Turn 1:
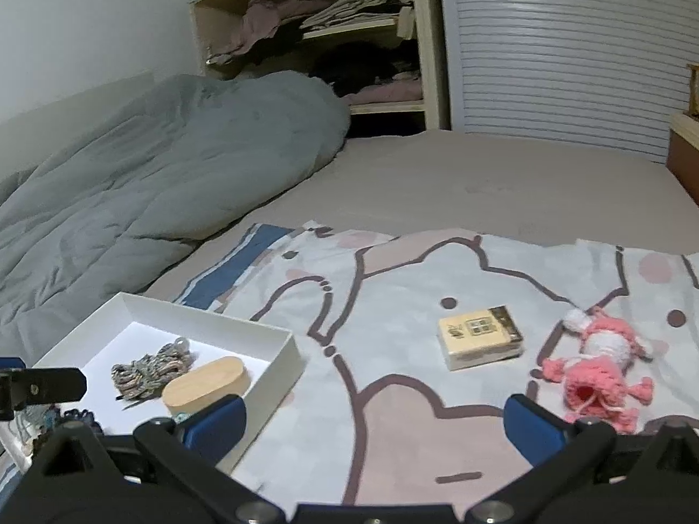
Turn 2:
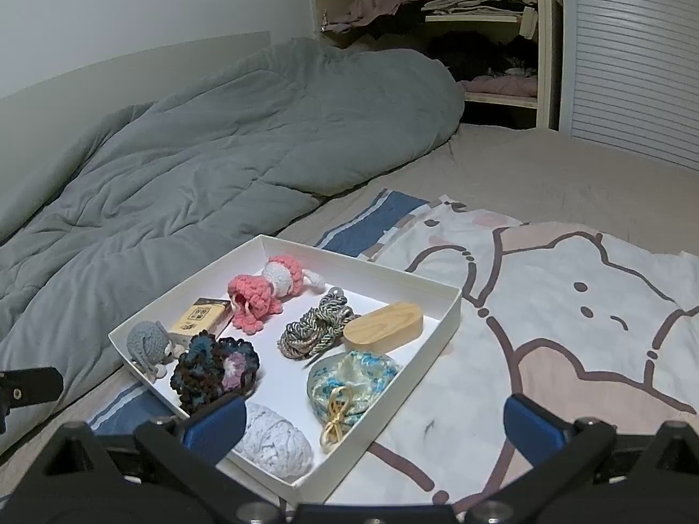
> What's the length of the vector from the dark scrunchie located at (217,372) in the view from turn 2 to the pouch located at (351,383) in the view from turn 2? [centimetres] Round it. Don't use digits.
Thirteen centimetres
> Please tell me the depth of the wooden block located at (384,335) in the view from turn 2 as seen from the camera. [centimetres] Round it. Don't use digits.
Forty centimetres
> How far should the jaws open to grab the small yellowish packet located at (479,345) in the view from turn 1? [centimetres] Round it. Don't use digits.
Seven centimetres
